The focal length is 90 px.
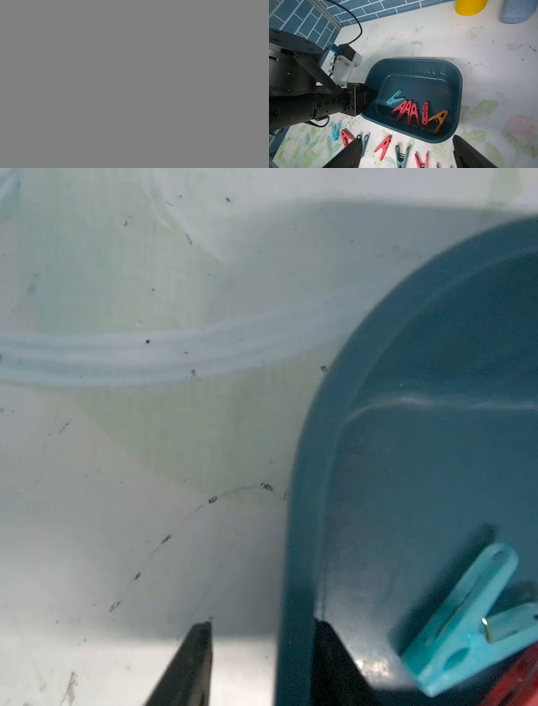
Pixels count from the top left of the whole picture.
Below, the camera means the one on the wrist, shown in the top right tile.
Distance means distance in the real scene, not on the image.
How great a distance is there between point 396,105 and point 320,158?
0.31m

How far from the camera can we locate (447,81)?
257mm

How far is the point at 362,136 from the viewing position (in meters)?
0.29

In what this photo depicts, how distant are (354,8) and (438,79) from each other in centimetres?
58.9

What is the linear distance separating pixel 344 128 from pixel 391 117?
0.609 feet

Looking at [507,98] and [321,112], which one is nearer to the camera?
[321,112]

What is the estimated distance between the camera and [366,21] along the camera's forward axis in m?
0.57

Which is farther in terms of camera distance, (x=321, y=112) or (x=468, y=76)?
(x=468, y=76)

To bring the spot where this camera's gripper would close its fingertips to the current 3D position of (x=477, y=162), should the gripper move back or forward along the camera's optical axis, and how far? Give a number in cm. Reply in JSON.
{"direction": "back", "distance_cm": 3.7}

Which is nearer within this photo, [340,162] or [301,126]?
[340,162]

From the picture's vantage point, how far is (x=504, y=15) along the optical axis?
254mm

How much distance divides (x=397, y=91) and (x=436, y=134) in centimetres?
15.3

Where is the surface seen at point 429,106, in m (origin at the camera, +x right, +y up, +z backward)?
(0.066, -0.049, -0.254)

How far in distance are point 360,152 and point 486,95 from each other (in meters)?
0.27

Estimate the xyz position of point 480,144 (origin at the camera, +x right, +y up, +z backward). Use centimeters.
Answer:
(15.7, -11.2, -19.5)

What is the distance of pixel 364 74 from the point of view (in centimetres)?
39.0

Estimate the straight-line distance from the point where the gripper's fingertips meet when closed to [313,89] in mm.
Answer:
156

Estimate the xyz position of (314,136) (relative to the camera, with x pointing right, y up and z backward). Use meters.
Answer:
(-0.348, -0.177, -0.361)

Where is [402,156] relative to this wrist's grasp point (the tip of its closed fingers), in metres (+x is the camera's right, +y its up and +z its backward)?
(-0.007, -0.111, -0.141)

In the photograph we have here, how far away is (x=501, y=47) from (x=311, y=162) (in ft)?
2.21

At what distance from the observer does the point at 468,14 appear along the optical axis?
1.030 ft

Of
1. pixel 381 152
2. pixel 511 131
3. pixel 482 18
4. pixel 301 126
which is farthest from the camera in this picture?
pixel 301 126

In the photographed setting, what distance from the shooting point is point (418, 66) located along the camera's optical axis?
0.26m

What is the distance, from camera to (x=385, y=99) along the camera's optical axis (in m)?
0.31

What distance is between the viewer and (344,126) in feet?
1.08

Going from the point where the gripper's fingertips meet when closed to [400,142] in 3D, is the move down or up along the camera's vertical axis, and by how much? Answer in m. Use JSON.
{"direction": "down", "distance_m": 0.086}

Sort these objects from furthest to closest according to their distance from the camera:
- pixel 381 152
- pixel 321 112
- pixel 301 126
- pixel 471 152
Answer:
pixel 301 126
pixel 381 152
pixel 321 112
pixel 471 152
